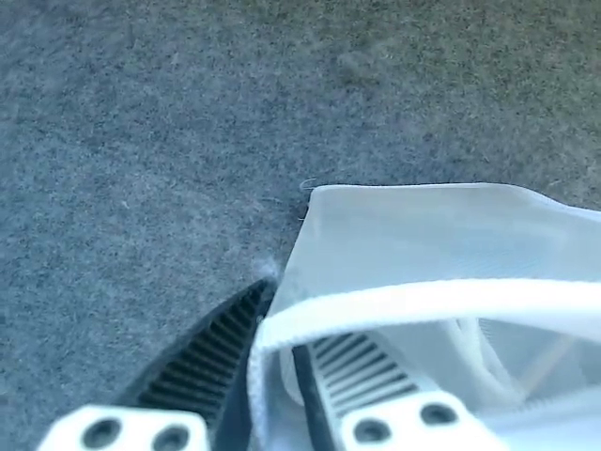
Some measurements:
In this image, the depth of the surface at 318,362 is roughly 9.6 cm.
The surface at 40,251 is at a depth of 27.5 cm.
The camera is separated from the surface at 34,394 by 26.0 cm.
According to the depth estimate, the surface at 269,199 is 28.6 cm from the camera.
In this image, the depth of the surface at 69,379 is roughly 26.3 cm.
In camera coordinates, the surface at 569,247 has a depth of 27.6 cm.
